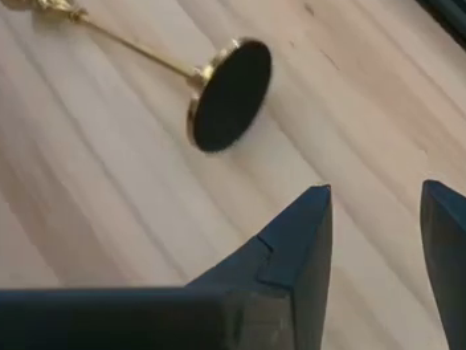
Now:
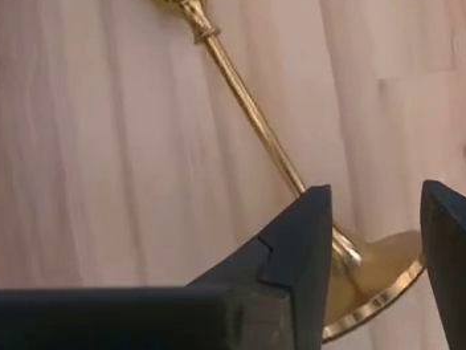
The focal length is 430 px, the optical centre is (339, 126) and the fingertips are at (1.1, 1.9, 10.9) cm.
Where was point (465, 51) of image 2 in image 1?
out of view
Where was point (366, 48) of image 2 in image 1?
out of view
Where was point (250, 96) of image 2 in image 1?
[128, 39]
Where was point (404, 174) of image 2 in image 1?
[267, 42]
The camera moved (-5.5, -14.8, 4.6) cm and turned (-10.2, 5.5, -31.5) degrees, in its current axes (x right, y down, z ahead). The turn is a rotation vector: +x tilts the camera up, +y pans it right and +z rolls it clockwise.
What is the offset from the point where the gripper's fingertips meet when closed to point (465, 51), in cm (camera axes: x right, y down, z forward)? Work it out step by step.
Match in image 1: out of view, so can't triangulate
Depth by eye ~ 22.8 cm
Right of the camera = (x - centre x) * depth / focal length = (465 - 339) * 22.8 / 430 = 6.7 cm
Down from the camera = (y - centre y) * depth / focal length = (51 - 126) * 22.8 / 430 = -4.0 cm
Offset = (right, down, depth) - fingertips = (6.7, -4.0, 22.8) - (1.1, 1.9, 10.9) = (5.6, -5.9, 11.9) cm
Would the fingertips close on that exact spot? no
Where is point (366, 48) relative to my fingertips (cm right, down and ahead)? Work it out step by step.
Match in image 1: out of view, so can't triangulate
Depth by eye ~ 21.0 cm
Right of the camera = (x - centre x) * depth / focal length = (366 - 339) * 21.0 / 430 = 1.3 cm
Down from the camera = (y - centre y) * depth / focal length = (48 - 126) * 21.0 / 430 = -3.8 cm
Offset = (right, down, depth) - fingertips = (1.3, -3.8, 21.0) - (1.1, 1.9, 10.9) = (0.2, -5.7, 10.1) cm
Would the fingertips close on that exact spot? no
